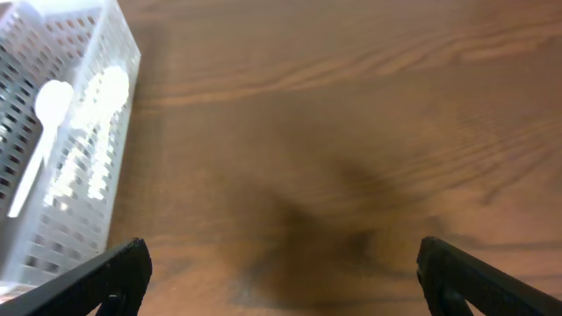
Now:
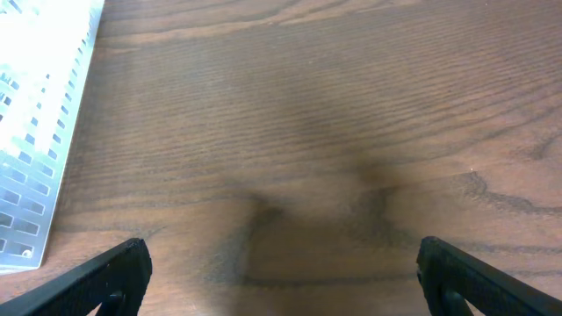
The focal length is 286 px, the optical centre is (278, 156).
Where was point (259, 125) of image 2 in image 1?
[267, 177]
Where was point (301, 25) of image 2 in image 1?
[300, 92]
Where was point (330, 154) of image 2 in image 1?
[323, 202]
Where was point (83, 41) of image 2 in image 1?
[124, 105]
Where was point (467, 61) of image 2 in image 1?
[433, 124]
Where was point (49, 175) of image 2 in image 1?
[102, 219]
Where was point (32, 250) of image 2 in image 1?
hidden
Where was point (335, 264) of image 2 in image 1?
[327, 291]
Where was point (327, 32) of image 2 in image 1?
[321, 98]
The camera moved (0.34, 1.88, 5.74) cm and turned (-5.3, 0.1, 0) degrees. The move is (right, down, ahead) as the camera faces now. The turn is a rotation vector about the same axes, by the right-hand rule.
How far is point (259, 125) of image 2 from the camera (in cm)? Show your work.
Match in image 1: (267, 177)
Lens distortion: small
Corrected for the turn = (267, 177) rotated by (5.3, -0.1, 0) degrees = (267, 151)
Shift in y = 151 - 125 = 26 px
Pixels from centre = 151 - 156 = -5 px
Depth = (focal length * move down - pixels from centre * move ahead) / shift = (286 * 1.88 - (-5) * 5.74) / 26 = (537.68 - (-28.7)) / 26 = 566.38 / 26 = 21.8 cm
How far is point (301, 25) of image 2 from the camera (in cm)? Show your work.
Match in image 1: (300, 92)
Lens distortion: small
Corrected for the turn = (300, 92) rotated by (5.3, -0.1, 0) degrees = (300, 64)
Shift in y = 64 - 25 = 39 px
Pixels from centre = 64 - 156 = -92 px
Depth = (focal length * move down - pixels from centre * move ahead) / shift = (286 * 1.88 - (-92) * 5.74) / 39 = (537.68 - (-528.08)) / 39 = 1065.76 / 39 = 27.3 cm
